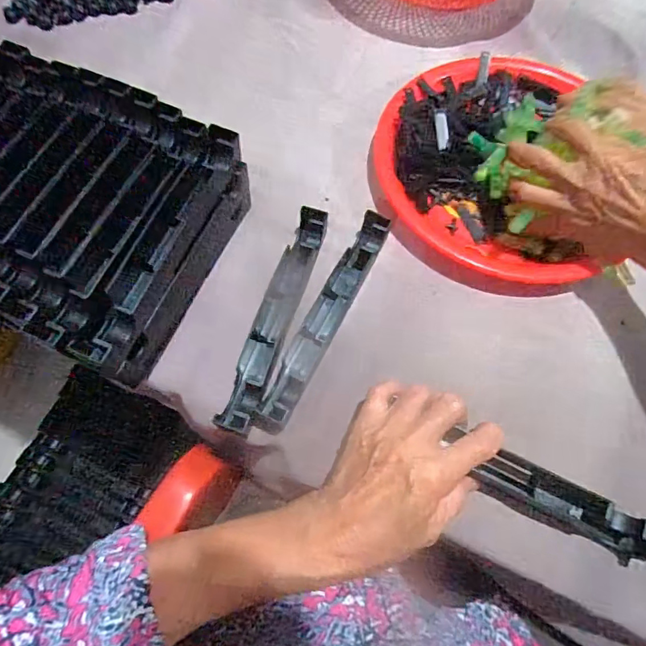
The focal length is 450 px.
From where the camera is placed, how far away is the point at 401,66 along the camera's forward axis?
0.501 metres

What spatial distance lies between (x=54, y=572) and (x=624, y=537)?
0.370 meters

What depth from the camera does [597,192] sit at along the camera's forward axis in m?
0.330

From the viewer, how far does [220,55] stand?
51.0cm

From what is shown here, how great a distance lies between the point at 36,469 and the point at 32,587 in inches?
16.11

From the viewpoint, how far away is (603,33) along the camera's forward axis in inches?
20.85

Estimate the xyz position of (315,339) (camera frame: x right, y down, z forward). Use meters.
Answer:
(-0.006, 0.013, 0.371)

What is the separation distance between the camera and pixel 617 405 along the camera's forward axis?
0.363 metres

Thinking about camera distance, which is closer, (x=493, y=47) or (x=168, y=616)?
(x=168, y=616)

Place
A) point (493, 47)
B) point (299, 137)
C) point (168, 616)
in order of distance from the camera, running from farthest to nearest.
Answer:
point (493, 47), point (299, 137), point (168, 616)

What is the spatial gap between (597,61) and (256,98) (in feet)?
1.261

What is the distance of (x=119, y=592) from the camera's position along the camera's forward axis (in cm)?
26.2

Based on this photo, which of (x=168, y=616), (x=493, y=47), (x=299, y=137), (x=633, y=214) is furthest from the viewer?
(x=493, y=47)

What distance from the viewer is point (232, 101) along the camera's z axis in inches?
18.39

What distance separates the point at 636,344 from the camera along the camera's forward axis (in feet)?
1.227

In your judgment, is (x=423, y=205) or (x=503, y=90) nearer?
(x=423, y=205)

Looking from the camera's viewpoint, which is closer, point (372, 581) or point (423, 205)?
point (372, 581)

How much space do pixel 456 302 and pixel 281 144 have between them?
9.15 inches

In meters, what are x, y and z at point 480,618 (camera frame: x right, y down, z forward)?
(0.141, 0.264, 0.401)

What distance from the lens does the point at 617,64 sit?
0.508 metres

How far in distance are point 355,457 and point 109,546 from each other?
6.65 inches

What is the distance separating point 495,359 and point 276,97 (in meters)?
0.347

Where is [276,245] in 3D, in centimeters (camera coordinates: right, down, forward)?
(-4.3, -7.2, 41.3)
